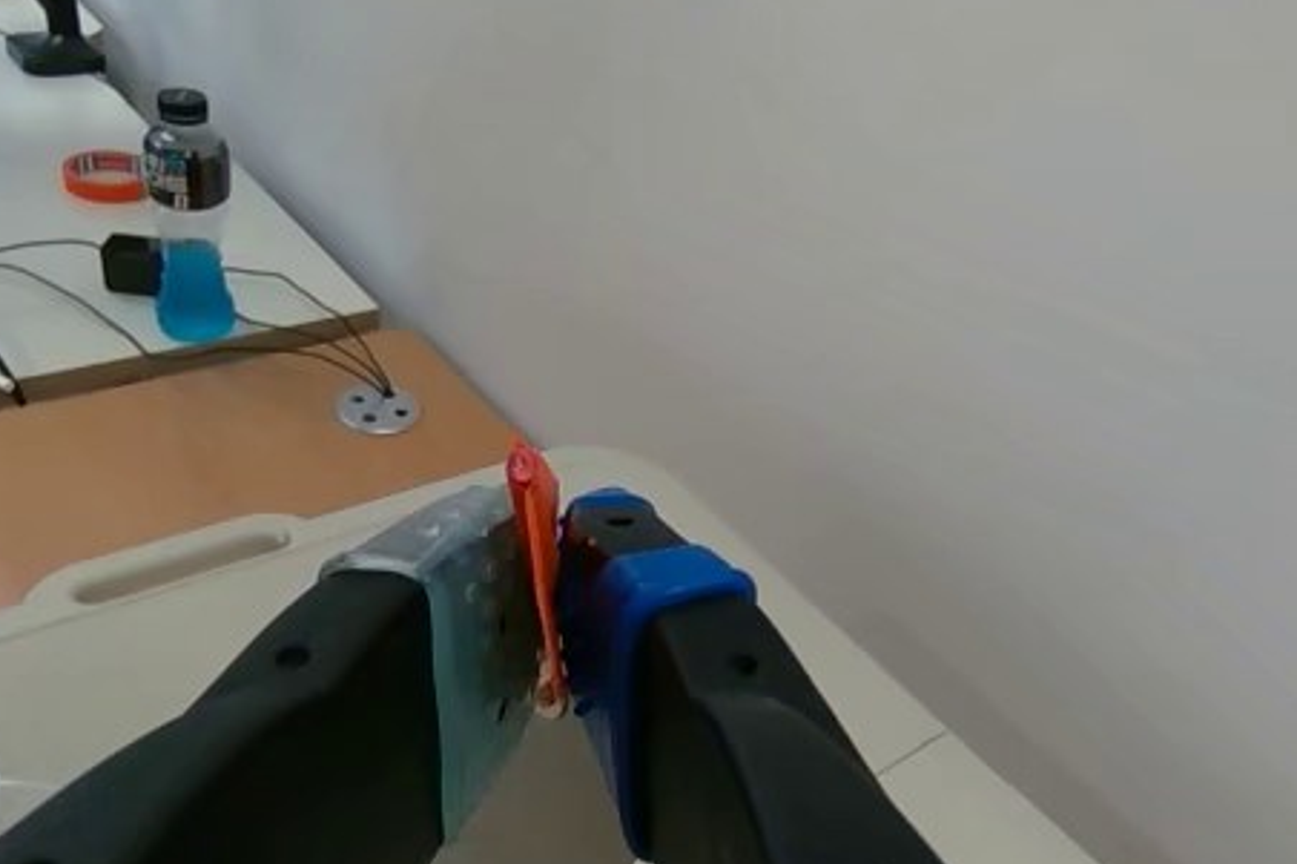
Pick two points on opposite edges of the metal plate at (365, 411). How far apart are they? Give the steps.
Physical size: about 7.3 cm
Edge pixels: (336, 407), (419, 414)
Size in pixels = sqrt((419 - 336)^2 + (414 - 407)^2) = 83 px
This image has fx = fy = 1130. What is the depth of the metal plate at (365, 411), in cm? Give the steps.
Distance = focal length * physical size / size in pixels = 1130 * 7.3 / 83 = 99.4 cm
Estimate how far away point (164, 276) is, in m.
1.009
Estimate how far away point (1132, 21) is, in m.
0.518
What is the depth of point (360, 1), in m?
1.029
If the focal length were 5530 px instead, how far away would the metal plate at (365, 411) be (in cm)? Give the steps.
Distance = focal length * physical size / size in pixels = 5530 * 7.3 / 83 = 486.4 cm
